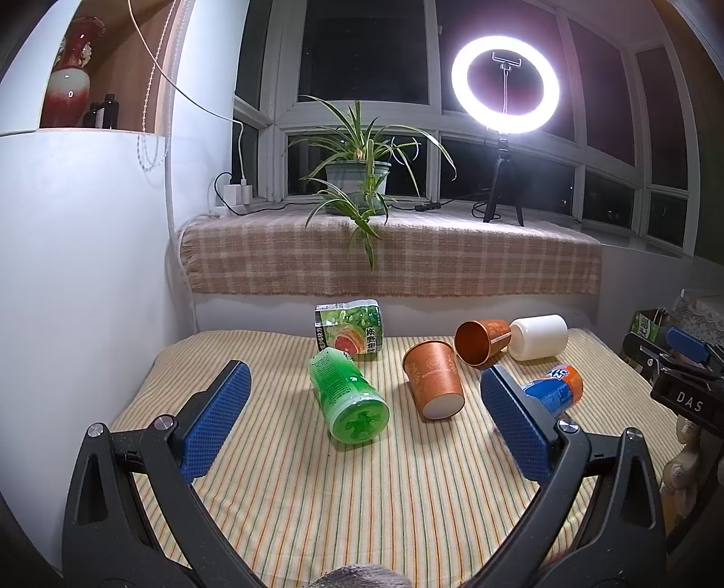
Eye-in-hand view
> Tell me how much more distant the spot at pixel (551, 216) is than the spot at pixel (365, 142).
64.7 cm
> Range to the spot at pixel (166, 189)?
41.2 cm
> Please compare the spot at pixel (533, 323) and the spot at pixel (430, 415) and say which is nearer to the camera.
the spot at pixel (430, 415)
